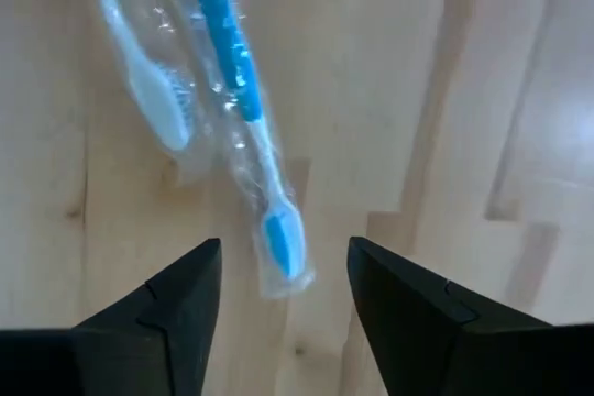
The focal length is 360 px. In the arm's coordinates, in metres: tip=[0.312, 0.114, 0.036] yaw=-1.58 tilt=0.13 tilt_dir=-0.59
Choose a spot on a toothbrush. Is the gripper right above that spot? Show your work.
Toothbrush: at (281, 223)
Spot straight below the gripper: (280, 224)
Error right in the image ≈ 0.000 m
Error up in the image ≈ 0.000 m
Image right, in the arm's axes = (cos(yaw), sin(yaw)) = (cos(-1.58), sin(-1.58)) = (-0.009, -1.000)
Image up, in the arm's axes = (-sin(yaw), cos(yaw)) = (1.000, -0.009)
Move = error right × image right + error up × image up = 0.000 × (-0.009, -1.000) + 0.000 × (1.000, -0.009) = (0.000, 0.000) m
New position = tip + move = (0.312, 0.114) + (0.000, 0.000) = (0.312, 0.114) m
Distance to move = √(0.000² + 0.000²) = 0.000 m
Lined up (within 0.02 m)? 0.000 < 0.02, so yes
